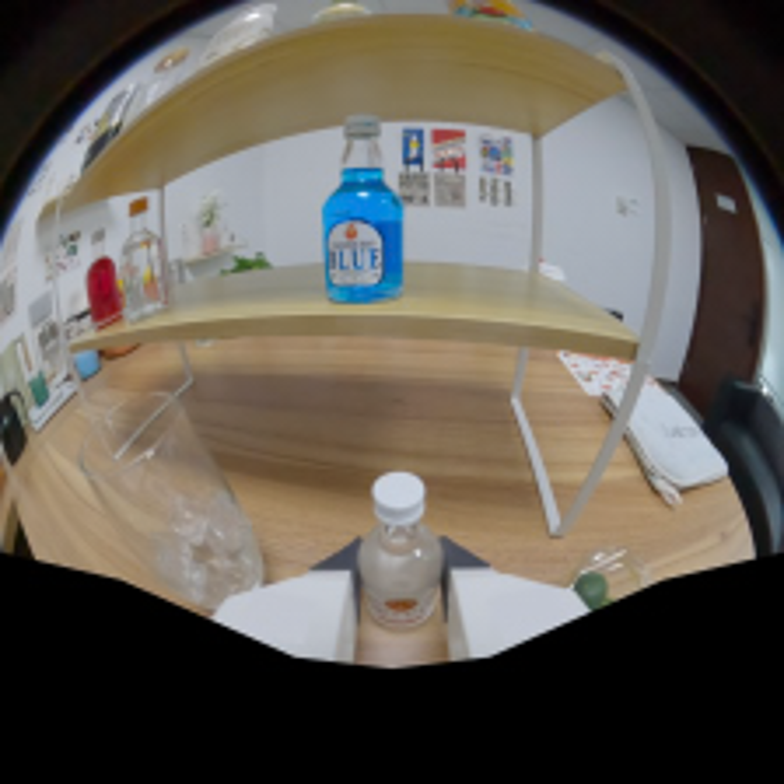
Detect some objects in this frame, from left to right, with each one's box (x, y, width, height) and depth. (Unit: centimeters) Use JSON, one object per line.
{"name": "clear glass pitcher", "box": [80, 392, 182, 217], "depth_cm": 7.8}
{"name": "green potted plant", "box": [220, 252, 53, 24], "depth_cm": 124.6}
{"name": "blue liquid bottle", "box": [322, 116, 80, 188], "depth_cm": 11.8}
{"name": "clear glass bottle", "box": [357, 472, 87, 158], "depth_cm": 9.5}

